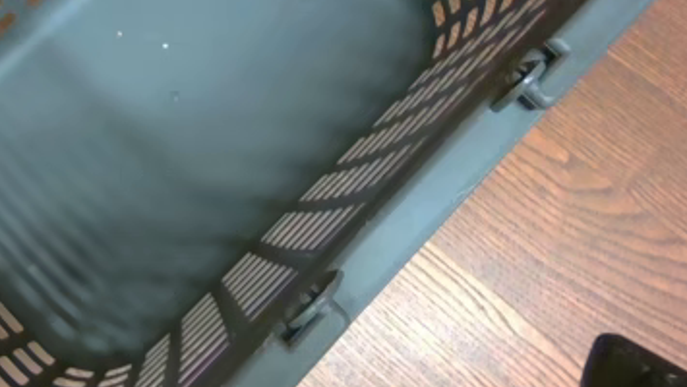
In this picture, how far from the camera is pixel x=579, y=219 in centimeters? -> 51.1 centimetres
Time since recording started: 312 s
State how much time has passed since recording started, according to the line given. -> 312 s have passed since recording started.
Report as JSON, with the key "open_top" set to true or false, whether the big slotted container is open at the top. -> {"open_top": true}
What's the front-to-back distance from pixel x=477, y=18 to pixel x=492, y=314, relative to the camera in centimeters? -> 6.6 centimetres
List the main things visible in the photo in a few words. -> plastic basket, wood-grain surface, black object at the edge
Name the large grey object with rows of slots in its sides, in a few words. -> a plastic basket
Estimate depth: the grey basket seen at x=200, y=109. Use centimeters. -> 44.5 centimetres
